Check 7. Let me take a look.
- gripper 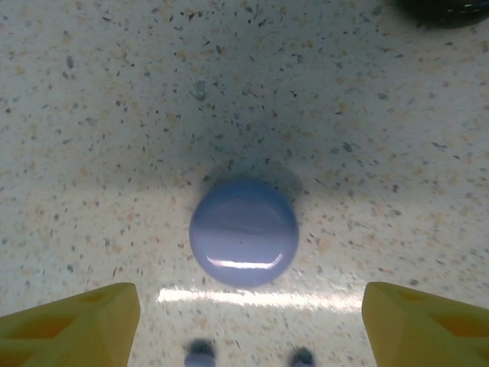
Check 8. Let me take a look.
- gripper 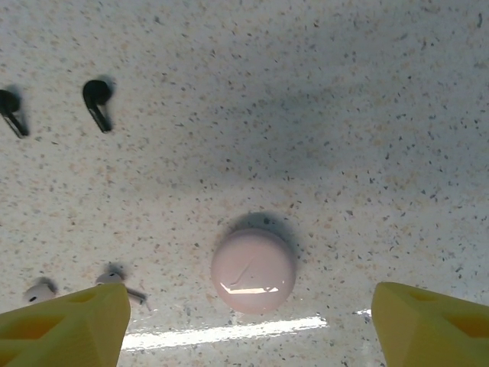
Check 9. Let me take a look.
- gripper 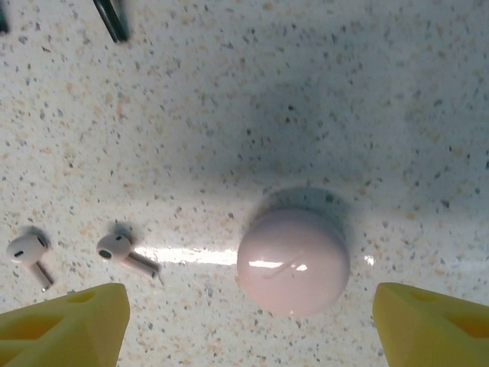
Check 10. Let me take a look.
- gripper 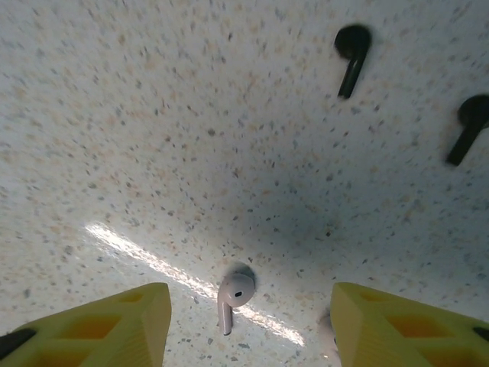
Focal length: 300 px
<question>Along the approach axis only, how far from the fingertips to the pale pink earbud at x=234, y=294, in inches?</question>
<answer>1.5</answer>
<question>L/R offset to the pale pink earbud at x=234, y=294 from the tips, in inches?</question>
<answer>left by 0.3</answer>
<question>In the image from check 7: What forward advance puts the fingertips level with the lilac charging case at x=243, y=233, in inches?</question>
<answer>1.5</answer>
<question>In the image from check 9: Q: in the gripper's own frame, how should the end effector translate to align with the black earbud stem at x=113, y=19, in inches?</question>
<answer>left by 2.3 / up by 3.2</answer>
